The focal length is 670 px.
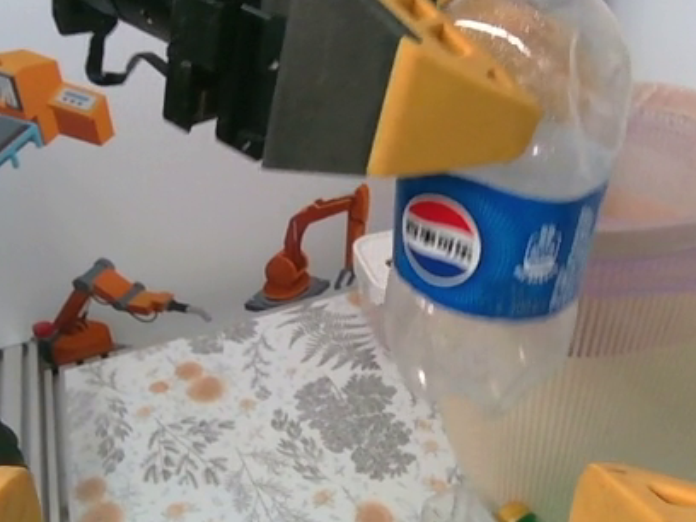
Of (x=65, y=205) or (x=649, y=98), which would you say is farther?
(x=65, y=205)

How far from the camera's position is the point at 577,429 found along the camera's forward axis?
482mm

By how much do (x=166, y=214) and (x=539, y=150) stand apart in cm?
68.8

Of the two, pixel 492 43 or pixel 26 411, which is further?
pixel 26 411

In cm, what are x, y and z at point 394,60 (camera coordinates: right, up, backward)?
(1.1, 4.6, -15.5)

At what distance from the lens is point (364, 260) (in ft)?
2.586

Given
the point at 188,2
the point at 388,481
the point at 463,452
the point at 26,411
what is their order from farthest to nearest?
the point at 26,411 → the point at 388,481 → the point at 463,452 → the point at 188,2

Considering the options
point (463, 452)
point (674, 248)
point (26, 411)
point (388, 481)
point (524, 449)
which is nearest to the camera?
point (674, 248)

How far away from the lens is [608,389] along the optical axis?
18.18 inches

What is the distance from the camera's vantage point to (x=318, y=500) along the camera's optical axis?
60.0 cm

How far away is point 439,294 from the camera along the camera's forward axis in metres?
0.206

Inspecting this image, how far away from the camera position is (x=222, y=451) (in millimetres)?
654

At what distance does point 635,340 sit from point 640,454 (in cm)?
12.3

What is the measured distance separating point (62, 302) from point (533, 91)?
758 mm

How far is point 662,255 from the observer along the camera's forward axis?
396mm

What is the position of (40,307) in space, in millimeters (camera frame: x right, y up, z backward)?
(-377, -58, -798)

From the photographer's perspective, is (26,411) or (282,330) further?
(282,330)

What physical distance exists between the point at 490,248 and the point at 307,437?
514 millimetres

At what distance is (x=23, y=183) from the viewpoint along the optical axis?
0.717 m

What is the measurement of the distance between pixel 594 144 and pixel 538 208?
0.071 feet

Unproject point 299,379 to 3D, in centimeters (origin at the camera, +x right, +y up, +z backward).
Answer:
(-5.4, -13.0, -73.7)

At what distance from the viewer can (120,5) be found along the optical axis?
0.225 meters

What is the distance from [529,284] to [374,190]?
0.722m
